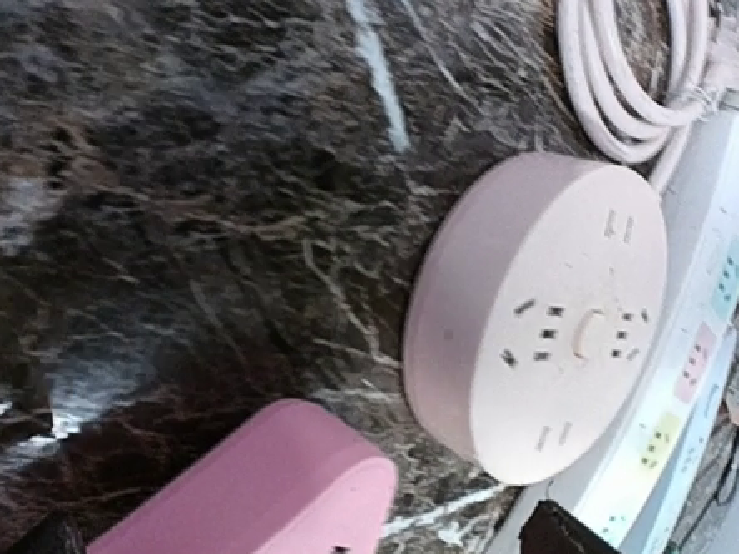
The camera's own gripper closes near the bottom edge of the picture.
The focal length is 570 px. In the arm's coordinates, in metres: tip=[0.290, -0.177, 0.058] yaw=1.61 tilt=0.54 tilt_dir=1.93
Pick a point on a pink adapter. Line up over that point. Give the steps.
Pink adapter: pixel (257, 548)
Where the gripper would land: (253, 482)
Gap right in the picture: about -0.005 m
Gap up in the picture: about -0.008 m
Picture right, in the arm's axes = (cos(yaw), sin(yaw)) = (cos(1.61), sin(1.61)) = (-0.039, 0.999)
Picture up, in the arm's axes = (-sin(yaw), cos(yaw)) = (-0.999, -0.039)
Move = gap right * picture right + gap up * picture up = -0.005 * (-0.039, 0.999) + (-0.008) * (-0.999, -0.039) = (0.008, -0.005) m
New position = tip + move = (0.290, -0.177) + (0.008, -0.005) = (0.298, -0.182) m
Distance to move = sqrt(0.008^2 + (-0.005)^2) = 0.009 m
Lined up before moving (within 0.02 m)? 0.009 < 0.02, so yes
